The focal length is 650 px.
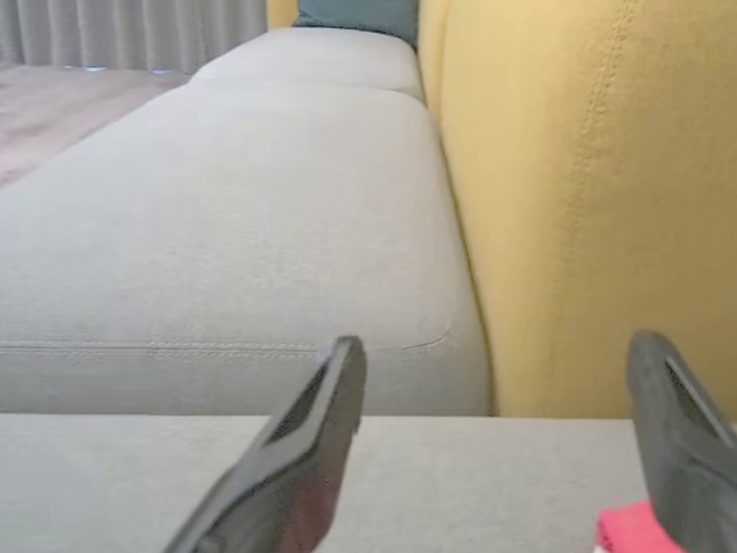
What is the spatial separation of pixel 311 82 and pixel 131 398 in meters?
1.07

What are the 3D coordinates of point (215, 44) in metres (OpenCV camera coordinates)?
(-0.765, -1.187, 3.574)

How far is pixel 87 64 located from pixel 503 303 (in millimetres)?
3611

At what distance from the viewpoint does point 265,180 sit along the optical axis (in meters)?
0.83

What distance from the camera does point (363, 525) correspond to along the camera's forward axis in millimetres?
312

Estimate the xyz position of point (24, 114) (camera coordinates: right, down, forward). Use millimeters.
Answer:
(-1261, -600, 2695)

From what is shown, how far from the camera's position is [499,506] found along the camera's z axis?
323 millimetres

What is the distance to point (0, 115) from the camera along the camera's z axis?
8.660 ft

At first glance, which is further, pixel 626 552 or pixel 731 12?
pixel 731 12

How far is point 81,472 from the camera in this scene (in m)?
0.36

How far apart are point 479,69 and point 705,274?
1.579 ft

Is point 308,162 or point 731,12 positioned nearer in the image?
point 731,12

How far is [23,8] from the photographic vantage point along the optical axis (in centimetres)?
356.3

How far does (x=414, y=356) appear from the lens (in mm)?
561

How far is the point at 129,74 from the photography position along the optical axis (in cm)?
354.5

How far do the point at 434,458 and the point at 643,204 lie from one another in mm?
223

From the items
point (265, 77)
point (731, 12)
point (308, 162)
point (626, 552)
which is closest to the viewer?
point (626, 552)
